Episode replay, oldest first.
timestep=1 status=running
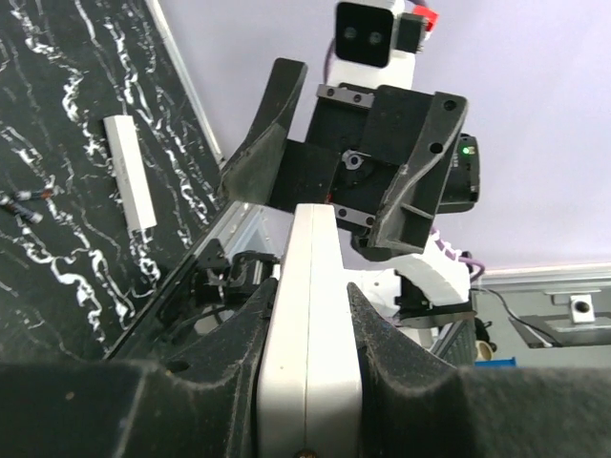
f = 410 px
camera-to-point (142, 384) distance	41 mm
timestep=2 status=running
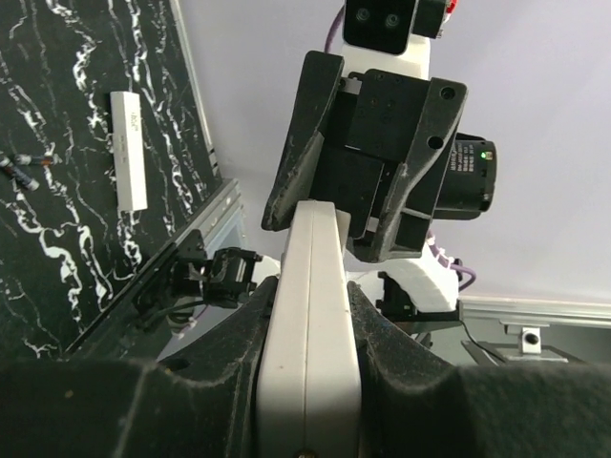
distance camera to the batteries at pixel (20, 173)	403 mm
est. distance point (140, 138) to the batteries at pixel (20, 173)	174 mm
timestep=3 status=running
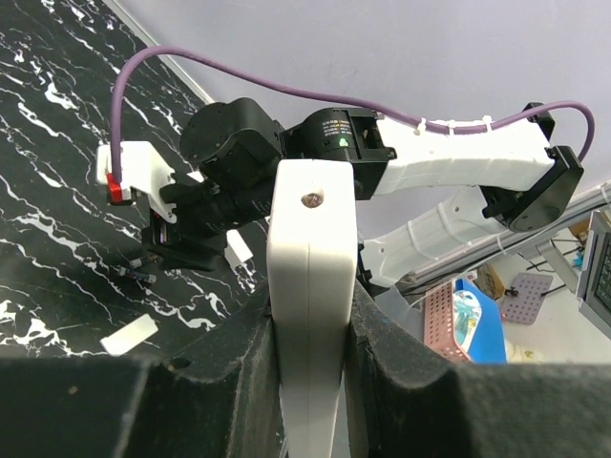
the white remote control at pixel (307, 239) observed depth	89 mm
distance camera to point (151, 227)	391 mm
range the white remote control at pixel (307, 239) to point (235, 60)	763 mm
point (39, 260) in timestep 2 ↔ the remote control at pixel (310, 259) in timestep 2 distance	421 mm
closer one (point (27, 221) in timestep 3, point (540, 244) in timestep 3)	Point (27, 221) in timestep 3
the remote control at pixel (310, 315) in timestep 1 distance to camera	92 mm
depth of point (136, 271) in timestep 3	496 mm
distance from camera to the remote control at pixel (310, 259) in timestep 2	124 mm
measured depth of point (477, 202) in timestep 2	310 mm
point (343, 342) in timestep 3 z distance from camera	107 mm
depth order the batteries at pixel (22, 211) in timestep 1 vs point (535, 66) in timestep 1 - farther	Point (535, 66) in timestep 1
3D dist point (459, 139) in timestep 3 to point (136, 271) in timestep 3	389 mm
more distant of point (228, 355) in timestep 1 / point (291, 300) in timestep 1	Point (291, 300) in timestep 1
